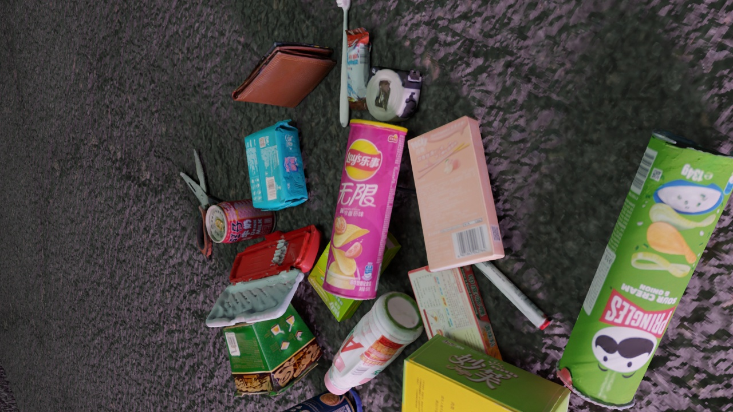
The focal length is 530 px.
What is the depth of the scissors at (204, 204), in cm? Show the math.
Edge pixels: (193, 149), (208, 259)
Physical span parallel to the image plane: about 20.8 cm
Apparent span = sqrt((208 - 193)^2 + (259 - 149)^2) = 111 px
Distance = focal length * physical span / apparent span = 530 * 20.8 / 111 = 99.3 cm
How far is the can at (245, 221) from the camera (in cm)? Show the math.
Edge pixels: (205, 225), (276, 217)
Physical span parallel to the image plane: about 11.4 cm
Apparent span = sqrt((276 - 205)^2 + (225 - 217)^2) = 71 px
Distance = focal length * physical span / apparent span = 530 * 11.4 / 71 = 85.1 cm
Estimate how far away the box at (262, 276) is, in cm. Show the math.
Edge pixels: (206, 325), (315, 226)
Physical span parallel to the image plane: about 22.3 cm
Apparent span = sqrt((315 - 206)^2 + (325 - 226)^2) = 147 px
Distance = focal length * physical span / apparent span = 530 * 22.3 / 147 = 80.4 cm
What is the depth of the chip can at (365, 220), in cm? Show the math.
Edge pixels: (378, 122), (349, 298)
Physical span parallel to the image plane: about 21.7 cm
Apparent span = sqrt((378 - 349)^2 + (298 - 122)^2) = 178 px
Distance = focal length * physical span / apparent span = 530 * 21.7 / 178 = 64.6 cm
